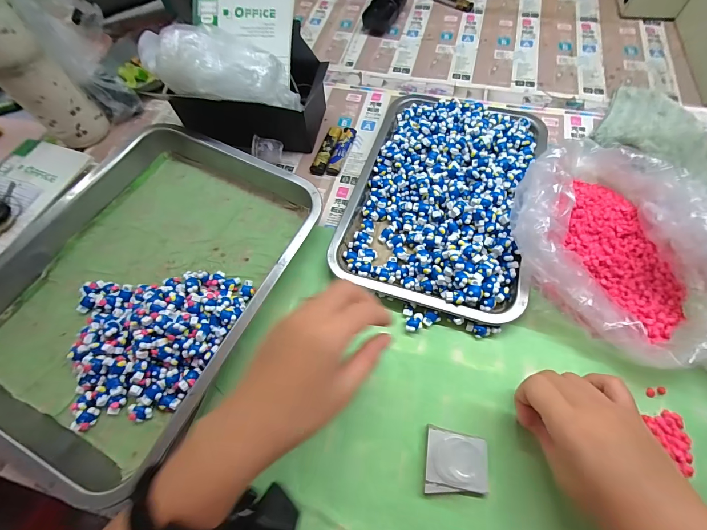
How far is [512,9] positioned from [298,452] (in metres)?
0.779

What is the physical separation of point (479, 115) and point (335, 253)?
0.267 meters

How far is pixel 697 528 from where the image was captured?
0.585 ft

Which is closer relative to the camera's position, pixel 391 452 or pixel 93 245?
pixel 391 452

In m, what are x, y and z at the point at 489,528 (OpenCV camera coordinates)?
(0.106, 0.205, 0.252)

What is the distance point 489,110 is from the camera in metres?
0.437

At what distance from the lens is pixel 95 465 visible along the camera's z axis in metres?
0.328

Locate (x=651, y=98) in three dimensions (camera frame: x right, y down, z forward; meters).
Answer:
(0.408, -0.227, 0.439)

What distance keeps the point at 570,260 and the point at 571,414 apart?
138 mm

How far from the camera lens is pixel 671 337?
0.970 ft

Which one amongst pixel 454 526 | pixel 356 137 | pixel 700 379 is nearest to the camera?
pixel 454 526

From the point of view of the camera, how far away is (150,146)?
0.416 metres

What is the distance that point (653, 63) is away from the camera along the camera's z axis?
49.3 cm

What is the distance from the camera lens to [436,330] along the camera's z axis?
1.086 feet

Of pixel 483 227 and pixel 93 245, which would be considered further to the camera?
pixel 93 245

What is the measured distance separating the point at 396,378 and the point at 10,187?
53.4cm

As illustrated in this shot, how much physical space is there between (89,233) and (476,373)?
0.459 metres

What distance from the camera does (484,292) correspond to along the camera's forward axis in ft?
1.027

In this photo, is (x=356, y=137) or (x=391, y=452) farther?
(x=356, y=137)

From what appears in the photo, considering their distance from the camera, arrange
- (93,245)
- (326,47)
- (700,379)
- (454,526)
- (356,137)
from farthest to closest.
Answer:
(326,47)
(356,137)
(93,245)
(700,379)
(454,526)

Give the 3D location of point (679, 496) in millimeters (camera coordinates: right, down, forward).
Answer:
(188, 133, 186)

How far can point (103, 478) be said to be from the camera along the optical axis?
330 mm

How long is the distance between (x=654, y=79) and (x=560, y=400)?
53.4 cm
